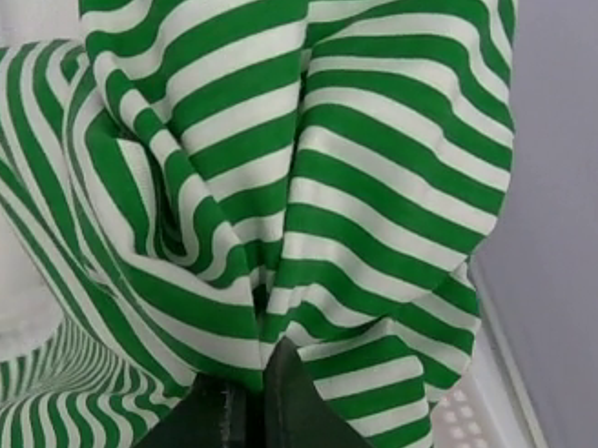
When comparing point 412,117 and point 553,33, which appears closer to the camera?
point 412,117

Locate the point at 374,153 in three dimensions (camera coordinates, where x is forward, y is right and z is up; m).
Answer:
(0.139, 0.014, 0.013)

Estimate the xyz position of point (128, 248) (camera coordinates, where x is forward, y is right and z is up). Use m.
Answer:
(0.128, -0.031, -0.004)

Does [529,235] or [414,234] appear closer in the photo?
[414,234]

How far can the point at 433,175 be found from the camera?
143mm

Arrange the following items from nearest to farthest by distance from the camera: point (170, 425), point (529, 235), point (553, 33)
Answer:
point (170, 425)
point (553, 33)
point (529, 235)

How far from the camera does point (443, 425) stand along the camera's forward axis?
0.449m

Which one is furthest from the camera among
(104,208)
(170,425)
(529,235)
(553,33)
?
(529,235)

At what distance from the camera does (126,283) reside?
13.3 cm

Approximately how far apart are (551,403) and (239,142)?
1.712 feet

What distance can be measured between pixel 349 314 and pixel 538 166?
1.479ft

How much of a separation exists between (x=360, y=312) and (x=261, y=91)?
47 mm

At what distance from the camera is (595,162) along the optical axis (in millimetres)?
505

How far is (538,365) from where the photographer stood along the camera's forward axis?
586 millimetres

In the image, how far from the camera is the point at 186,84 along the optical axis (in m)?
0.131

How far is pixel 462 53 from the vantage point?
14.5 centimetres

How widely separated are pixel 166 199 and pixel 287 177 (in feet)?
0.073

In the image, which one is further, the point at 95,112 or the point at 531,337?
the point at 531,337

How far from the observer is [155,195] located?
0.425ft

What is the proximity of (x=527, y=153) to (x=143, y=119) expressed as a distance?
18.92 inches

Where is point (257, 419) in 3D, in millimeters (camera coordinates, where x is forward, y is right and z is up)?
(104, -6, -29)

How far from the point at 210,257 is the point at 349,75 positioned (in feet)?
0.152

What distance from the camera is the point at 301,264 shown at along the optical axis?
0.131 m
